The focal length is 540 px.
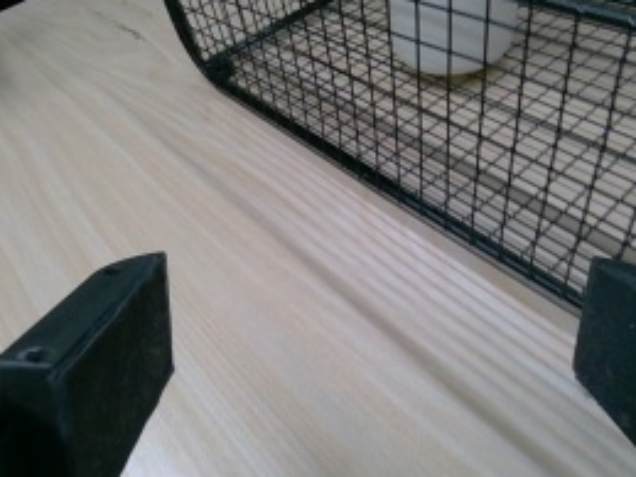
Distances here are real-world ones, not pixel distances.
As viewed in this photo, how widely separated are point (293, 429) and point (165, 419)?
0.157ft

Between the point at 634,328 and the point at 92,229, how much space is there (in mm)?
249

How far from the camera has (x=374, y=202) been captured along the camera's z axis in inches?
9.71

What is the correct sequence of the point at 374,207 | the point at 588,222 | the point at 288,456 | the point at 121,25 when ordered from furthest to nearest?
the point at 121,25 → the point at 374,207 → the point at 588,222 → the point at 288,456

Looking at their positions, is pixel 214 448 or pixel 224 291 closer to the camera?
pixel 214 448

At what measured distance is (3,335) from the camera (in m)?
0.233

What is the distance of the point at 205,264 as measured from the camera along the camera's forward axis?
240mm

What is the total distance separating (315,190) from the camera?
0.850 feet

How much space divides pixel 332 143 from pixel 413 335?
0.113 m

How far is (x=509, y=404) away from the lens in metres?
0.173

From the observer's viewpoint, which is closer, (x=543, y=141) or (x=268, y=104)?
(x=543, y=141)

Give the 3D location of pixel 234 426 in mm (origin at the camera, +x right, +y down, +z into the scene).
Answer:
(-29, 65, 185)

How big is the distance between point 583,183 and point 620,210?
0.070 ft

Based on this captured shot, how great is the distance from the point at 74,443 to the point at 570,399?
0.155 meters

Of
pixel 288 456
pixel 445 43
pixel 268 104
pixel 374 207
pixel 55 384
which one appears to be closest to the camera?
pixel 55 384

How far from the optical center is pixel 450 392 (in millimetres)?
180

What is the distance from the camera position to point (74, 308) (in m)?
0.075

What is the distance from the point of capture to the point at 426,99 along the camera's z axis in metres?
0.289

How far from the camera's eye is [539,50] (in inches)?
11.93

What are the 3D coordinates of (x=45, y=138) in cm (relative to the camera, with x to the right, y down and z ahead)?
(-17.3, -6.3, 33.8)

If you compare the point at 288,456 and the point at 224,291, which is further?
the point at 224,291

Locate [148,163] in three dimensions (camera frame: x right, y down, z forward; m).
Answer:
(-0.095, -0.042, 0.300)

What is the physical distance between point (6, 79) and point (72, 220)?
204 millimetres
